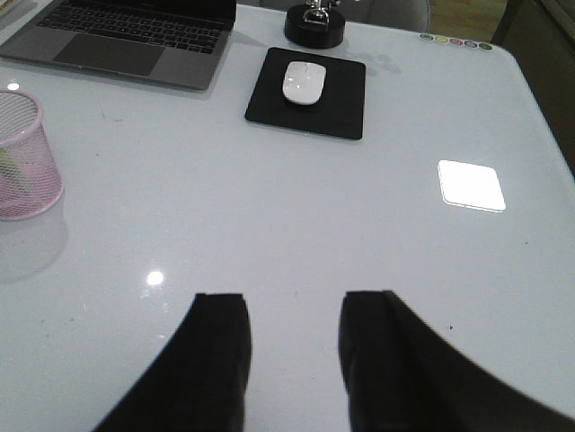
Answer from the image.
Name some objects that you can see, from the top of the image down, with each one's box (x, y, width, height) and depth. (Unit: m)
1. gray laptop: [0, 0, 236, 90], 0.702 m
2. black round base: [284, 4, 61, 45], 0.746 m
3. black mouse pad: [245, 48, 121, 92], 0.638 m
4. white computer mouse: [282, 61, 44, 44], 0.641 m
5. pink mesh cup: [0, 90, 63, 130], 0.432 m

